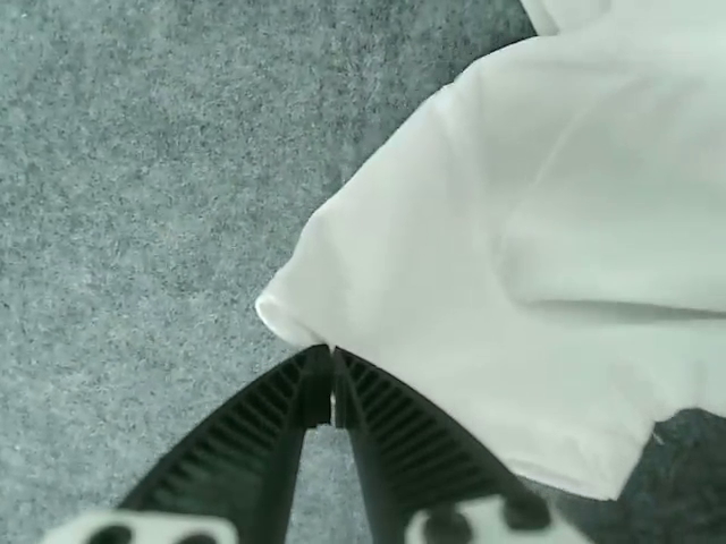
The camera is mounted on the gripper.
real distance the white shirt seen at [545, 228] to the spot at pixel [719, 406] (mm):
84
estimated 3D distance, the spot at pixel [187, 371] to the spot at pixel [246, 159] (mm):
92
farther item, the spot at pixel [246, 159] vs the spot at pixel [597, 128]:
spot at pixel [246, 159]
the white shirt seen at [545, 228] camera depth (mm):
171
